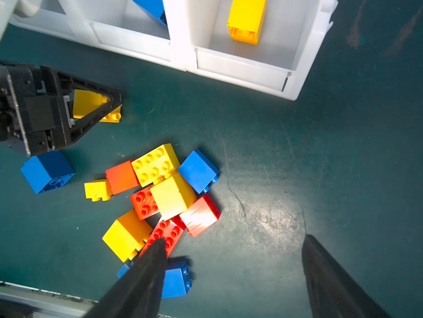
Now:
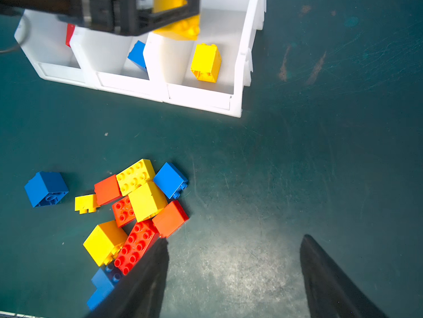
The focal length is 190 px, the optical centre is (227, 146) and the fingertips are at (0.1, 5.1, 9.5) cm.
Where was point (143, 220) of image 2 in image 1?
[170, 218]
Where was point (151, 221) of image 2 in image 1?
[178, 217]
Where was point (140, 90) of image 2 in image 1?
[155, 53]
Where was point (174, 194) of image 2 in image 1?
[205, 189]
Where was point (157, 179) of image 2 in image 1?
[183, 170]
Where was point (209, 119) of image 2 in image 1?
[246, 96]
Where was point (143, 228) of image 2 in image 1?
[170, 225]
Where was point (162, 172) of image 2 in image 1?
[189, 162]
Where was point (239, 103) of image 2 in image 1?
[300, 83]
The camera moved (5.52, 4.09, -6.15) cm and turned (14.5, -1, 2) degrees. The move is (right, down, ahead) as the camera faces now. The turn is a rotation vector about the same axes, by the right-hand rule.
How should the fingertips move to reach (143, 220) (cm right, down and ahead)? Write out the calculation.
Same point in image 1: (170, 218)
Lens distortion: small
Corrected for the turn = (170, 218) rotated by (-14.5, 1, -2) degrees = (169, 282)
Parallax in y = 282 - 220 = 62 px
Pixels from centre = 282 - 146 = 136 px
Depth = (focal length × move down - pixels from centre × move ahead) / parallax = (190 × 4.09 - 136 × (-6.15)) / 62 = (777.1 - (-836.4)) / 62 = 1613.5 / 62 = 26.0 cm
Right of the camera ≈ -11.5 cm
Down from the camera ≈ 9.4 cm
From the fingertips = (right, down, depth) - fingertips = (-11.5, 9.4, 26.0) - (0.1, 5.1, 9.5) = (-11.6, 4.3, 16.5) cm
Between the fingers? no
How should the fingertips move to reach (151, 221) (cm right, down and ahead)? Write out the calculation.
Same point in image 1: (178, 217)
Lens distortion: small
Corrected for the turn = (178, 217) rotated by (-14.5, 1, -2) degrees = (179, 280)
Parallax in y = 280 - 221 = 59 px
Pixels from centre = 280 - 146 = 134 px
Depth = (focal length × move down - pixels from centre × move ahead) / parallax = (190 × 4.09 - 134 × (-6.15)) / 59 = (777.1 - (-824.1)) / 59 = 1601.2 / 59 = 27.1 cm
Right of the camera ≈ -10.8 cm
Down from the camera ≈ 10.0 cm
From the fingertips = (right, down, depth) - fingertips = (-10.8, 10.0, 27.1) - (0.1, 5.1, 9.5) = (-10.9, 4.9, 17.6) cm
Between the fingers? no
